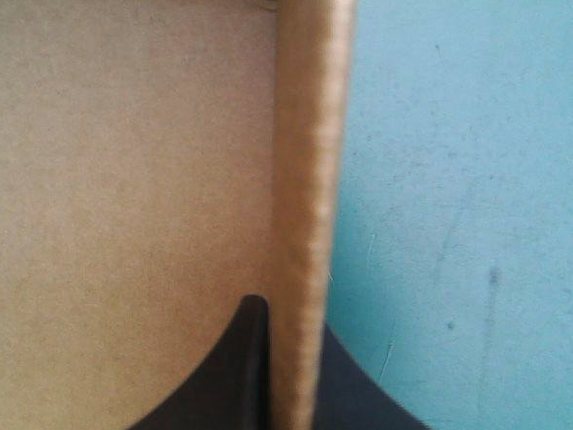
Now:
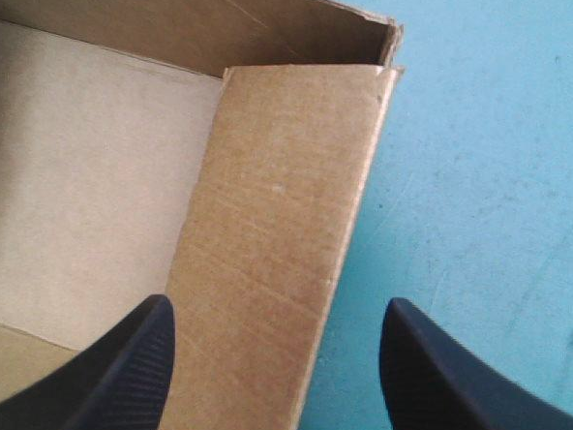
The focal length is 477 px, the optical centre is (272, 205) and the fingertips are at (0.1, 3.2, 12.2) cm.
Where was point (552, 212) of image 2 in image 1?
[455, 170]
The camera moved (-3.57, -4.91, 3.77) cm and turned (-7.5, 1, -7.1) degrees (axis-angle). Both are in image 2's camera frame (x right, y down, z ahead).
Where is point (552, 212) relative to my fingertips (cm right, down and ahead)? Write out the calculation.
Same point in image 1: (455, 170)
Lens distortion: small
Corrected for the turn = (455, 170) rotated by (7.5, -1, 7.1) degrees = (455, 130)
Shift in x = 455 - 552 = -97 px
Pixels from centre = 455 - 272 = 183 px
Depth = (focal length * move right - pixels from centre * move ahead) / shift = (477 * (-3.57) - 183 * 3.77) / (-97) = (-1702.89 - 689.91) / (-97) = -2392.8 / (-97) = 24.7 cm
Right of the camera = (x - centre x) * depth / focal length = (552 - 272) * 24.7 / 477 = 14.5 cm
Down from the camera = (y - centre y) * depth / focal length = (212 - 205) * 24.7 / 477 = 0.4 cm
From the fingertips = (right, down, depth) - fingertips = (14.5, 0.4, 24.7) - (0.1, 3.2, 12.2) = (14.4, -2.8, 12.5) cm
If I closed now, would that point be between the fingertips? no
